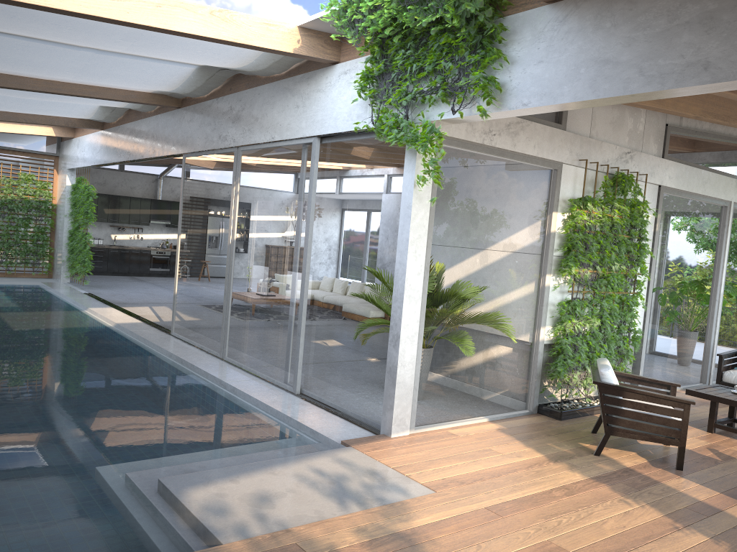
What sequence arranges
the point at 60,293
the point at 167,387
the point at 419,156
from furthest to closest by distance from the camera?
the point at 60,293, the point at 167,387, the point at 419,156

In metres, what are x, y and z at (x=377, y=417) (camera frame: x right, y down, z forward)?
(0.08, 1.30, 5.83)

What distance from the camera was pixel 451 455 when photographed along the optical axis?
520 cm

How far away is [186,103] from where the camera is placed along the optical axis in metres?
9.49

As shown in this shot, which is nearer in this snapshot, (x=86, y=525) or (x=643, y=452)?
(x=86, y=525)

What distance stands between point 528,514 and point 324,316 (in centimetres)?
305

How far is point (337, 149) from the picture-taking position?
6478 mm

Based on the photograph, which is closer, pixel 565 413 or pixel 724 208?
pixel 565 413

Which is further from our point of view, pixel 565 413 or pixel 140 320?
pixel 140 320

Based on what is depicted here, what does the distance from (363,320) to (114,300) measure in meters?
8.71

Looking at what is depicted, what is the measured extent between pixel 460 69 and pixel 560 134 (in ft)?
6.89

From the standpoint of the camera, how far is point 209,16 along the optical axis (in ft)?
18.0

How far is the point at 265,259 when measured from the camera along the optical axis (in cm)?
741

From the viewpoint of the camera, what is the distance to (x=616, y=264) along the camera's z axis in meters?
7.04

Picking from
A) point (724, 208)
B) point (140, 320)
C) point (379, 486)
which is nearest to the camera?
point (379, 486)

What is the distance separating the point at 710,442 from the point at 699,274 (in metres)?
3.24

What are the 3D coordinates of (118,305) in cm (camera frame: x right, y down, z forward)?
(-486, 57, 1240)

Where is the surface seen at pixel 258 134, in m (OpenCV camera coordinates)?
(-1.31, -1.69, 7.61)

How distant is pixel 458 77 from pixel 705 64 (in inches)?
72.2

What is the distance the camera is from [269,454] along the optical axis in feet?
16.8

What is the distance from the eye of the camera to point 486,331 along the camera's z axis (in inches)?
245

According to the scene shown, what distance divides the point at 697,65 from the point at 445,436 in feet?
11.7

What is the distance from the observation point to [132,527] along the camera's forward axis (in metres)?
3.73
